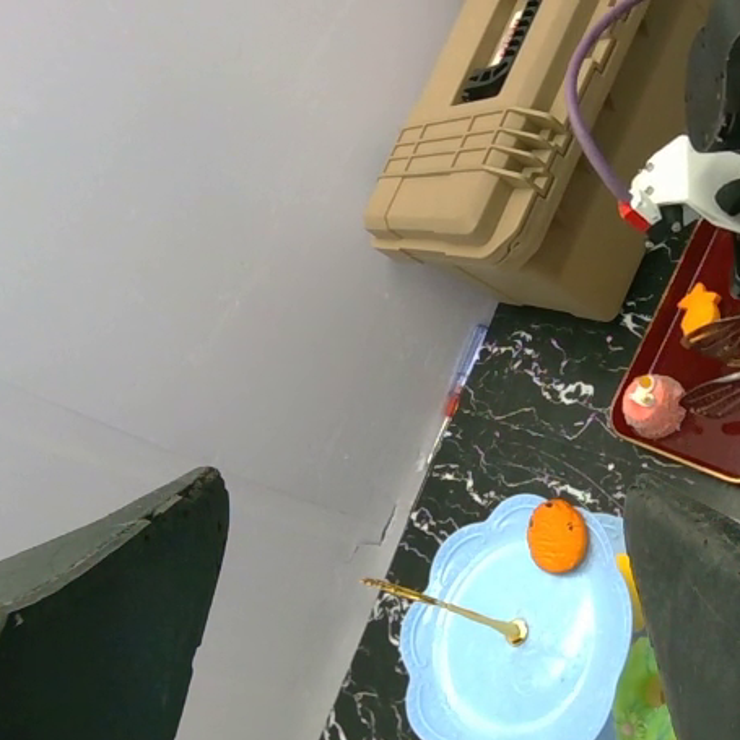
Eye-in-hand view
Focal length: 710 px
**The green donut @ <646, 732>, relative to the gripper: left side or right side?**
right

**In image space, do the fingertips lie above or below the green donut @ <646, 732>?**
The fingertips appear above the green donut @ <646, 732> in the photo.

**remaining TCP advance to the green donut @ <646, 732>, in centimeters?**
2.4 cm or so.

